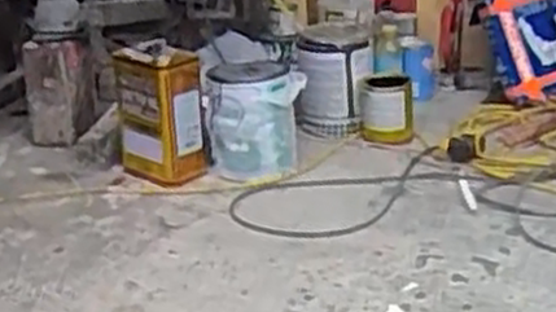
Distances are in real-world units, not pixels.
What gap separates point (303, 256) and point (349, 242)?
0.281 feet

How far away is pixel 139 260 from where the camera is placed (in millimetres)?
1636

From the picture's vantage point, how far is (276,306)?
145.3 centimetres

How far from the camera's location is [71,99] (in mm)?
2182

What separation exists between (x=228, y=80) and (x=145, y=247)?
0.41m

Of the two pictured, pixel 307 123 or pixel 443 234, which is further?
pixel 307 123

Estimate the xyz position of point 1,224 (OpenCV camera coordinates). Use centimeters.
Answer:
(-53.0, 13.2, 183.0)

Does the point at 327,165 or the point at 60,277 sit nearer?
the point at 60,277

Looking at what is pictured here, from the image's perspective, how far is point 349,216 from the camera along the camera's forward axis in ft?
5.73

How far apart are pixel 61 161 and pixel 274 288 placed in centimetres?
82.0

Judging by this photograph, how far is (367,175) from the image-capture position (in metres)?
1.98

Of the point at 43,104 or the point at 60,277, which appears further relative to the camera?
the point at 43,104

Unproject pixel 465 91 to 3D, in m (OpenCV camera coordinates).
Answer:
(0.461, -0.159, 2.359)

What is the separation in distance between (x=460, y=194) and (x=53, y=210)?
2.578 feet

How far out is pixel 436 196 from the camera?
1812 millimetres

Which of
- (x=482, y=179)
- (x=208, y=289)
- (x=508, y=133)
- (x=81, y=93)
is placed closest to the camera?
(x=208, y=289)

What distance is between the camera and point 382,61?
2197 mm

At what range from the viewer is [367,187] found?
1.85 metres

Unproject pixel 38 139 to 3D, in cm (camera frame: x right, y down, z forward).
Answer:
(-56.7, -4.0, 224.9)

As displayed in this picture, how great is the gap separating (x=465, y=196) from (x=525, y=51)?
57.6 centimetres

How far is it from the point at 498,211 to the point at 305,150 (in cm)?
54.2

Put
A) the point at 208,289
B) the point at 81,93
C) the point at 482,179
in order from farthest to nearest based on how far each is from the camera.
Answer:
the point at 81,93
the point at 482,179
the point at 208,289

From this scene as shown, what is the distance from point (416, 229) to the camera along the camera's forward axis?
1663 millimetres
